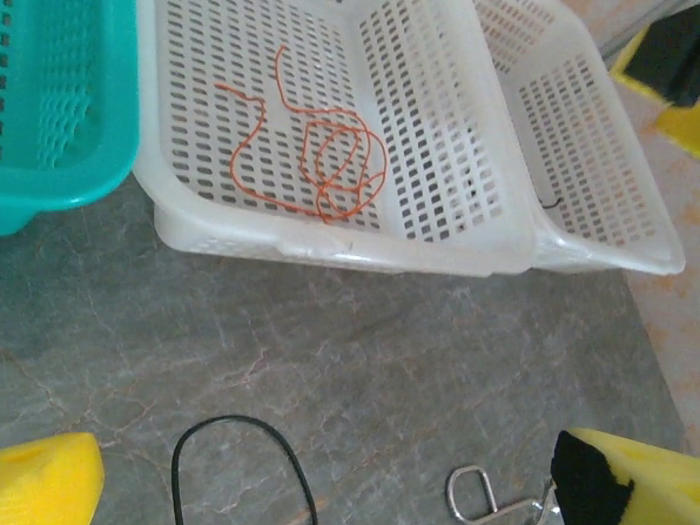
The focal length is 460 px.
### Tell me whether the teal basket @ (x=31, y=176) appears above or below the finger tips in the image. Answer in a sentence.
In the image, the teal basket @ (x=31, y=176) is above the finger tips.

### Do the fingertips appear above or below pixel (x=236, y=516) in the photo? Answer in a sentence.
The fingertips appear above pixel (x=236, y=516) in the photo.

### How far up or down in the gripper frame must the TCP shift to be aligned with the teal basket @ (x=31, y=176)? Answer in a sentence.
Nudge it 4.0 centimeters up.

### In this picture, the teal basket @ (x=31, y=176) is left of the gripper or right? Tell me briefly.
Left, I think.

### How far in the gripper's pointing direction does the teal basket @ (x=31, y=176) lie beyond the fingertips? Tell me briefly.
Looks like 7.2 centimeters.

